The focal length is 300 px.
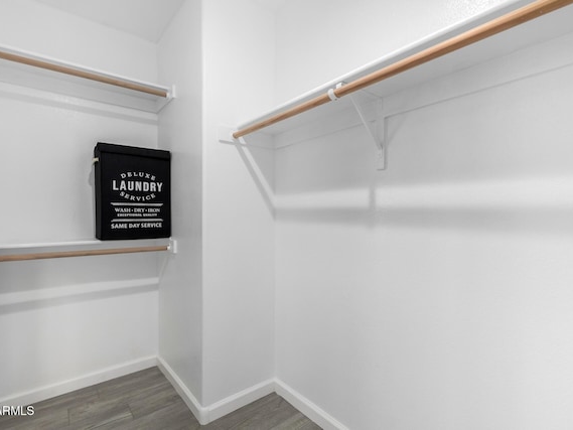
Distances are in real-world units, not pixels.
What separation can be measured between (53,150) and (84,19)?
870 millimetres

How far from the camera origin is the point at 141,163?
1.82m

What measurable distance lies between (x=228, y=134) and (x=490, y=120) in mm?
1227

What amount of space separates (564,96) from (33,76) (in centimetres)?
246

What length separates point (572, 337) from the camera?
2.77 ft

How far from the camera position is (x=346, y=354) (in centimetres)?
145

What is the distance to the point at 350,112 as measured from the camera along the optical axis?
140cm

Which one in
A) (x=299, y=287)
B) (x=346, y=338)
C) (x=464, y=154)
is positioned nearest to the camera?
(x=464, y=154)

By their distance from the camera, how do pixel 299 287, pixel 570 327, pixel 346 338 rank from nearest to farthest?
pixel 570 327 < pixel 346 338 < pixel 299 287

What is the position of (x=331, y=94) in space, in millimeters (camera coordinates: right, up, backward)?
(163, 435, -1081)

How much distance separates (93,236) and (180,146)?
0.83m

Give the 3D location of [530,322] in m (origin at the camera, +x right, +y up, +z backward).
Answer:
(0.74, -0.33, -0.91)

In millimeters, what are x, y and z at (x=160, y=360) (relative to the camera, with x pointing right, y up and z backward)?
(-891, -1025, -2120)

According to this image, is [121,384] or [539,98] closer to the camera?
[539,98]

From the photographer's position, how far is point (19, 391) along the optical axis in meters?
1.71

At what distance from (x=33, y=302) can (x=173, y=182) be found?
1068 millimetres

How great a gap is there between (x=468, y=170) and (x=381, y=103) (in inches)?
18.2

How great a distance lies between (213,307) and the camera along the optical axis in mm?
1648

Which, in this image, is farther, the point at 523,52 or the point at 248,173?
the point at 248,173

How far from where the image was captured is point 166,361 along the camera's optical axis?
2.05 metres

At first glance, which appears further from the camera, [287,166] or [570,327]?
[287,166]

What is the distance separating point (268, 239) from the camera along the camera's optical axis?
6.09 feet

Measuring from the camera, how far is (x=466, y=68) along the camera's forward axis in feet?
3.38
